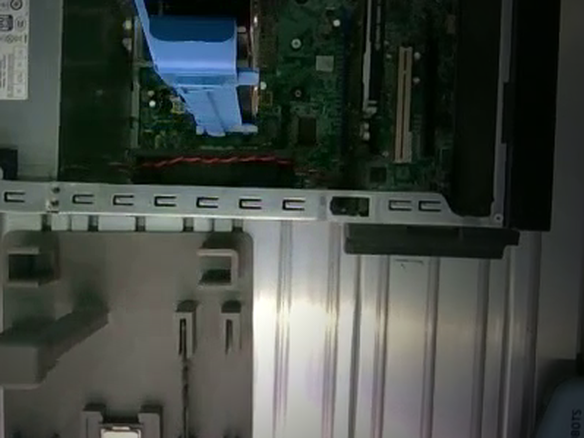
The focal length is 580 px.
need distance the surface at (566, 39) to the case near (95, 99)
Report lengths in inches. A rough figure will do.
Approximately 14in.
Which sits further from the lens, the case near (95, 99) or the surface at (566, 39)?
The surface at (566, 39) is deeper.
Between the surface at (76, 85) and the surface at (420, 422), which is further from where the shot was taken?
It would be the surface at (420, 422).
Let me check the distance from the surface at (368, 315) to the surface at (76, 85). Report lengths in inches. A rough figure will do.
About 11in, straight-line.
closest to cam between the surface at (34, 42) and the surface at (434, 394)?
The nearer one is the surface at (34, 42).
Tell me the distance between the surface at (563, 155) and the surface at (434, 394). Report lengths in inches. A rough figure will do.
9in or so.
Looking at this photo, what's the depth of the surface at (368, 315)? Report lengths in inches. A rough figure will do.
I'd estimate 19in.
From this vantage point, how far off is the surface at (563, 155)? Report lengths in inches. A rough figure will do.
About 19in from the camera.
